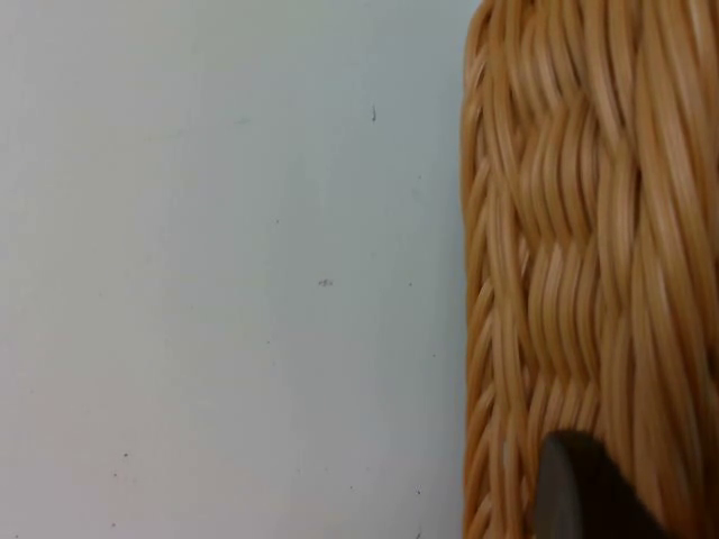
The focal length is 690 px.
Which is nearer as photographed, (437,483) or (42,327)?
(42,327)

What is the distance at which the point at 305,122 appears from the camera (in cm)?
27.0

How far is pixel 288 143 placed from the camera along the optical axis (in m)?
0.27

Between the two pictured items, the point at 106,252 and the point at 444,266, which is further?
the point at 444,266

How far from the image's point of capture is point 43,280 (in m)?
0.22

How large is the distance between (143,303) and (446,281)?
13.0cm

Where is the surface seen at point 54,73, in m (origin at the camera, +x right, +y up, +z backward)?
(-0.099, 0.067, -0.224)

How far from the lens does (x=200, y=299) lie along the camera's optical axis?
0.25 meters

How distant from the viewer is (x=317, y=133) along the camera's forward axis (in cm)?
27.2

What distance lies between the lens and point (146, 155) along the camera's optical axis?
0.782ft

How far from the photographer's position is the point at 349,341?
279 millimetres

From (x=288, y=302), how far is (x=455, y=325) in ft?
0.27

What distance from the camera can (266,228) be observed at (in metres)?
0.26

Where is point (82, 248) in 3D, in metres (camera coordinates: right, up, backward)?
(-0.091, 0.011, -0.225)

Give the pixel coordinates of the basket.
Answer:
(584, 258)

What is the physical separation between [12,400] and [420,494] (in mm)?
160

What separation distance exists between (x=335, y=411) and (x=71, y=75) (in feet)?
0.50
